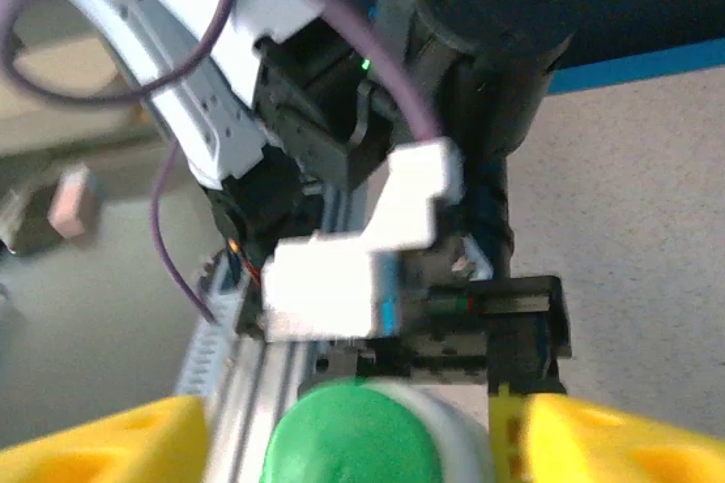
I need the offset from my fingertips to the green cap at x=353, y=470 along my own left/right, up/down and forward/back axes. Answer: left 0.3 cm, down 1.9 cm, forward 0.5 cm
